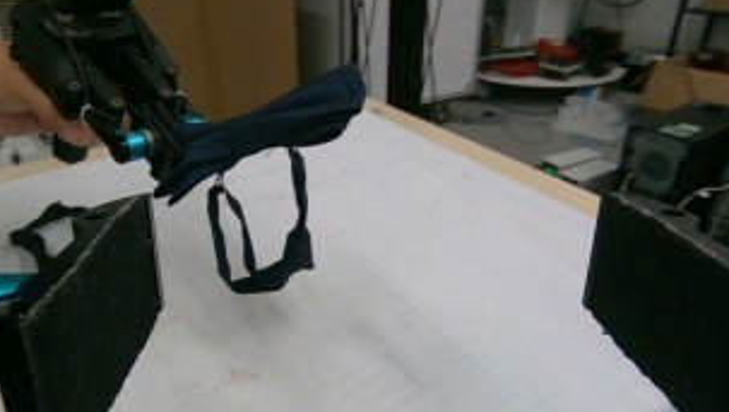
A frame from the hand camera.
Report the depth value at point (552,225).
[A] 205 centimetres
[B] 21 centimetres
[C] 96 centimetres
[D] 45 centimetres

[D] 45 centimetres

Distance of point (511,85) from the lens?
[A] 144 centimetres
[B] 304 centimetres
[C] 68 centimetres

[B] 304 centimetres

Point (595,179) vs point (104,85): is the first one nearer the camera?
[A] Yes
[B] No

[B] No

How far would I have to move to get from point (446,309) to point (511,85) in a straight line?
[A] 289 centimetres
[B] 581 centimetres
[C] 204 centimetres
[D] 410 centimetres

[A] 289 centimetres

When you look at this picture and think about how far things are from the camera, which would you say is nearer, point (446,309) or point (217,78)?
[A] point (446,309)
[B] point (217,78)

[A] point (446,309)

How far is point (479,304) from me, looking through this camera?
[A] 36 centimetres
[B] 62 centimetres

[A] 36 centimetres

